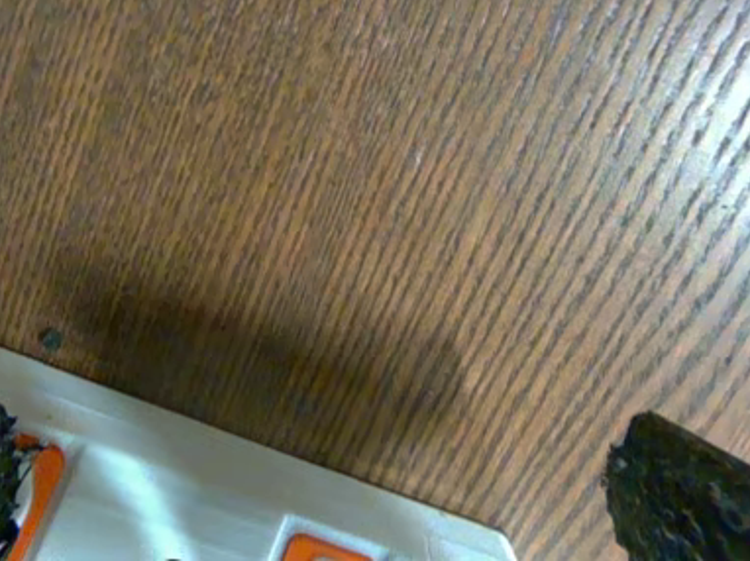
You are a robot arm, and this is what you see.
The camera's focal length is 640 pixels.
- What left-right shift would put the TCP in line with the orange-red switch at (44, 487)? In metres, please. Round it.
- The side-to-side move that centers the gripper on the orange-red switch at (44, 487) is 0.04 metres left.
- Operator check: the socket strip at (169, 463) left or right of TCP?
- Compared with the jaws, the socket strip at (169, 463) is off to the left.
